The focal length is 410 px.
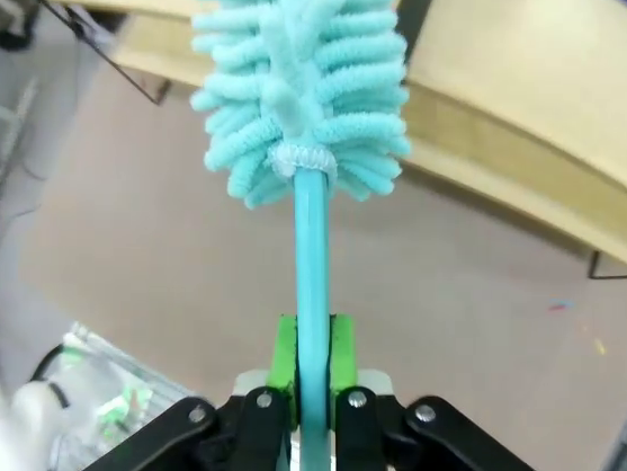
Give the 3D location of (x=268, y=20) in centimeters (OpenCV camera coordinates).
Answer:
(-1.3, -6.2, 10.7)

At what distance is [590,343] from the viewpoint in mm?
556

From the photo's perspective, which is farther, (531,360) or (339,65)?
(531,360)

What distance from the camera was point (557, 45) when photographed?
0.271 metres

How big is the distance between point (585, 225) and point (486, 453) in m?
0.457

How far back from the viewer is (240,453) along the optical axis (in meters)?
0.083

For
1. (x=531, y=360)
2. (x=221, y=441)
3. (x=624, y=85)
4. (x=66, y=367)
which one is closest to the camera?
(x=221, y=441)

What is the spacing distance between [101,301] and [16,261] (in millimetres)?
1506

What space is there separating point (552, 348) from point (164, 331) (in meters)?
0.639

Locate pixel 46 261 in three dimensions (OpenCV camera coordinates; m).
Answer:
(-0.520, 0.051, 0.676)

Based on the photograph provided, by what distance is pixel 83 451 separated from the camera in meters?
0.772

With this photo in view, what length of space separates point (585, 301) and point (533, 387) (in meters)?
0.166

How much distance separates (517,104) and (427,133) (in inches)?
7.50

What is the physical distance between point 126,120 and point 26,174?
1.522m

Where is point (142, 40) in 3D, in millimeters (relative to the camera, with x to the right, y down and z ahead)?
(-253, -289, 519)

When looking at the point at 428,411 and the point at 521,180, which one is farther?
the point at 521,180

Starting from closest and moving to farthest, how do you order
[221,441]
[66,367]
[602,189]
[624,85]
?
[221,441]
[624,85]
[602,189]
[66,367]

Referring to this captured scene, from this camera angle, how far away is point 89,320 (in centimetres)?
65.4

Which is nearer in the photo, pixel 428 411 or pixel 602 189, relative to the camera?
pixel 428 411

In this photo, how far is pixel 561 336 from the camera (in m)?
0.565

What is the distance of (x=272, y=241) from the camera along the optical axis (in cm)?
63.2

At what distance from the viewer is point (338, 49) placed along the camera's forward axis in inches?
4.48

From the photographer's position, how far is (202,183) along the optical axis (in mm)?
654
